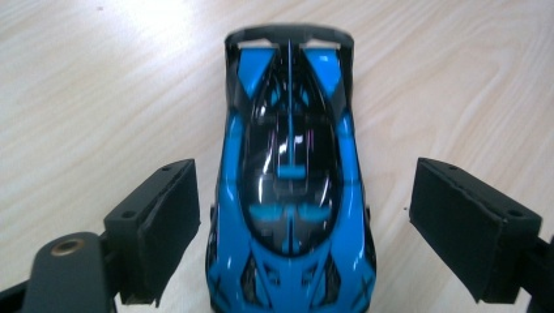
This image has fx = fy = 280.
sensor-to-blue-and-black toy car at column 292, row 196 distance: 11.3 cm
depth offset the pale wooden table at column 98, row 84 relative to the surface at column 427, row 262: 4.4 cm
the surface at column 256, row 151 distance to camera: 12.2 cm
